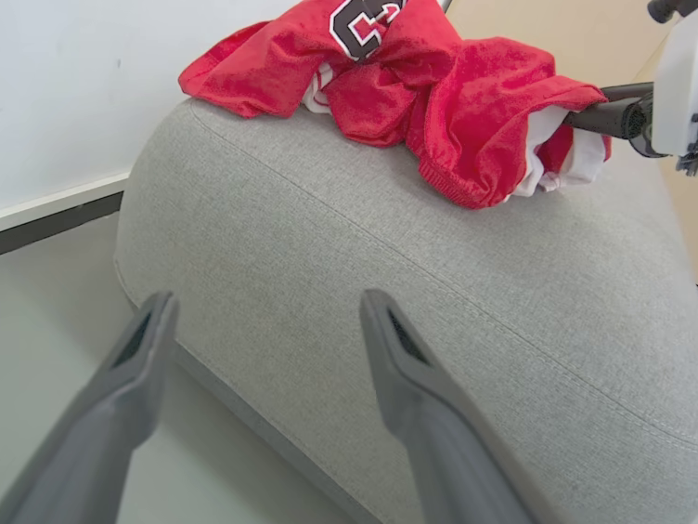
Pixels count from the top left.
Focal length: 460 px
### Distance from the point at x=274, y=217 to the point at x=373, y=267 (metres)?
Roughly 0.089 m.

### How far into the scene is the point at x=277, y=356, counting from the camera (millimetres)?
That's 394 mm.

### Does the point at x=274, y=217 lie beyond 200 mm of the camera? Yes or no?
yes

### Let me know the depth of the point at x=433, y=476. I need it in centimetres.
Looks like 7.3 cm.

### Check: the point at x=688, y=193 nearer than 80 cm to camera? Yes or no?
no

